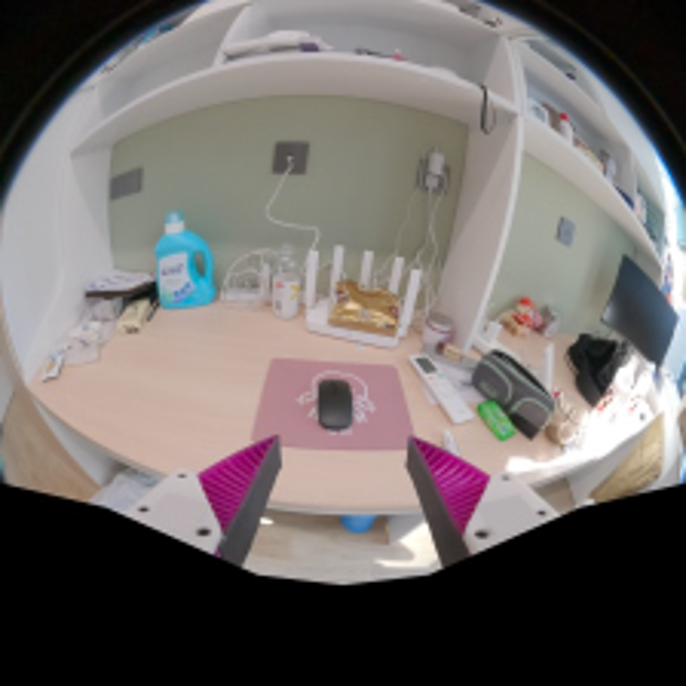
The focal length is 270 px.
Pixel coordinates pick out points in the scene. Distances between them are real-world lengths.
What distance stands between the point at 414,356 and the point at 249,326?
398 mm

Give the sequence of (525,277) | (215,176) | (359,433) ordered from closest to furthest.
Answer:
1. (359,433)
2. (215,176)
3. (525,277)

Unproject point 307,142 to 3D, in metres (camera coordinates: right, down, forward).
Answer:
(-0.092, -0.514, 0.542)

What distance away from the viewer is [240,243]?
0.695 metres

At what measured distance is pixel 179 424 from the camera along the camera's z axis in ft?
1.210

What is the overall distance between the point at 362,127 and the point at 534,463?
2.799ft

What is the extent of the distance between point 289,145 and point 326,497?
758 millimetres

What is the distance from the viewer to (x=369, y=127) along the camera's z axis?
1.698 ft

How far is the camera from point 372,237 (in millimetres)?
691

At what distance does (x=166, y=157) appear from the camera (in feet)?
1.697

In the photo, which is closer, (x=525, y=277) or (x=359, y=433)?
(x=359, y=433)

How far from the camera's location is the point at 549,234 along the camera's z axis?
2.118 feet

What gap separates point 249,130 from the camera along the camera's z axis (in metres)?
0.511

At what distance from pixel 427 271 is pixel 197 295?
0.663 metres

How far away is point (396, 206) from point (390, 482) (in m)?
0.641

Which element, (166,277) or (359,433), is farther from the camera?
(166,277)

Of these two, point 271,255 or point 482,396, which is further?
point 271,255

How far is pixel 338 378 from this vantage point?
1.696 feet

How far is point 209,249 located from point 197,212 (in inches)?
5.48

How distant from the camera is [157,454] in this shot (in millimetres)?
310

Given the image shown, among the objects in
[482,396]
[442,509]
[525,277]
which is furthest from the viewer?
[525,277]

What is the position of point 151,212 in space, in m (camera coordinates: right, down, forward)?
(-0.617, -0.416, 0.612)

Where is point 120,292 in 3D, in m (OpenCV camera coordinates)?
(-0.629, -0.140, 0.545)
